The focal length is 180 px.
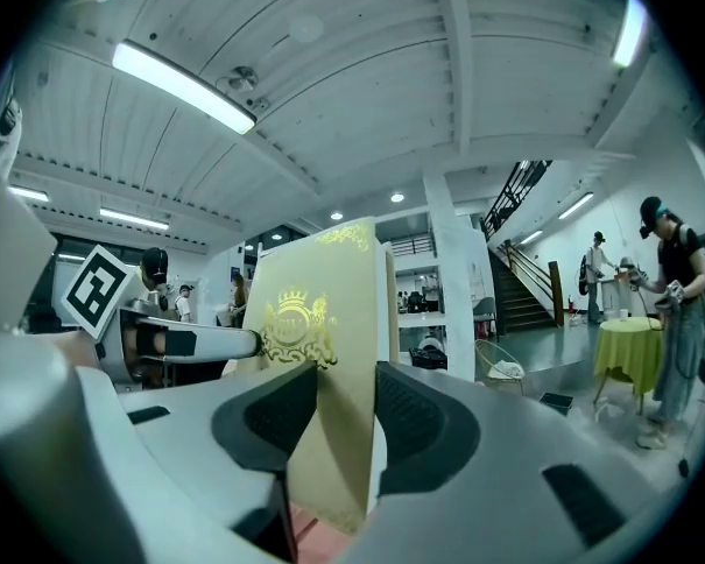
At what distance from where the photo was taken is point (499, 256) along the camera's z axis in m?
4.814

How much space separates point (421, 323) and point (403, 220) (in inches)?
33.04

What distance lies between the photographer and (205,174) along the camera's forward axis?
1.645 metres

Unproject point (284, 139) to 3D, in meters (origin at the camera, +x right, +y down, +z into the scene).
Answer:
(-0.707, -1.503, 1.475)

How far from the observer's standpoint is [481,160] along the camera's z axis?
1495 millimetres

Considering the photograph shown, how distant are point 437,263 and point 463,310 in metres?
0.564

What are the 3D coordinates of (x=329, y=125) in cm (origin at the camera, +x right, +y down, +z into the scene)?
(-22.5, -154.9, 138.4)

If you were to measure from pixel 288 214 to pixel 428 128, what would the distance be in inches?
89.32

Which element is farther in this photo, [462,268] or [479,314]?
[479,314]

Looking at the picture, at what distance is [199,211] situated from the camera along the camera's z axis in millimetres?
2352

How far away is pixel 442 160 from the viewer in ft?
5.329

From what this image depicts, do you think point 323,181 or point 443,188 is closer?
point 443,188

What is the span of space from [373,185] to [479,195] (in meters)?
6.016

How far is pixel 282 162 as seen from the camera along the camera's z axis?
1.658m

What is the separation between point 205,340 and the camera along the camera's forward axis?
3.99 inches

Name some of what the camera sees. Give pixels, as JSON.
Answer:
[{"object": "book", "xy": [321, 347]}]

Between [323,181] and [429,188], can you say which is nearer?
[429,188]

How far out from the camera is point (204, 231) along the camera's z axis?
315.7 cm
